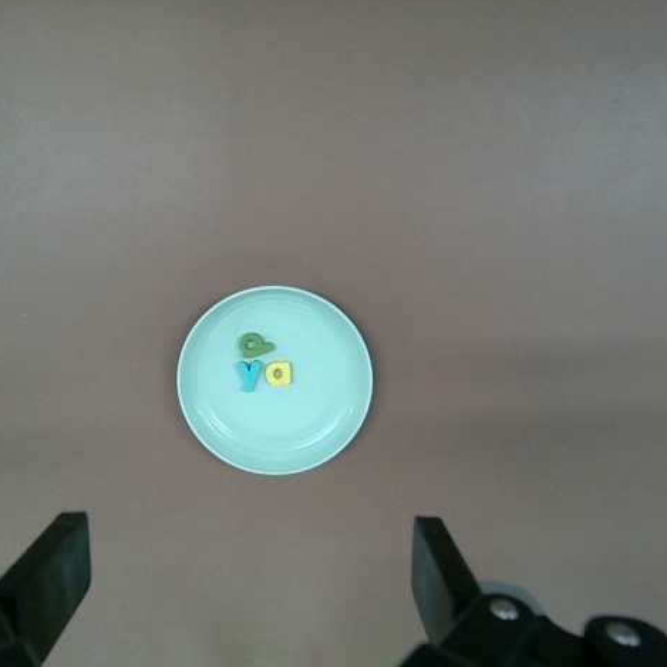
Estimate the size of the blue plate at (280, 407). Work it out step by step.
Real size ≈ 19.7 cm
Edges: (178, 380), (371, 380)
Apparent size = 371 − 178 = 193 px
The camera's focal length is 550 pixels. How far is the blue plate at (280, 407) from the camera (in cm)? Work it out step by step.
Distance from the camera = focal length × real size ÷ apparent size = 550 × 19.7 ÷ 193 = 56.1 cm
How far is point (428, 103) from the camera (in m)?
0.533
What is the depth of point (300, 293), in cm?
54.8
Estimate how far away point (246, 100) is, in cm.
53.7
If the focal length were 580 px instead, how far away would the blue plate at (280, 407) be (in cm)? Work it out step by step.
Distance from the camera = focal length × real size ÷ apparent size = 580 × 19.7 ÷ 193 = 59.2 cm
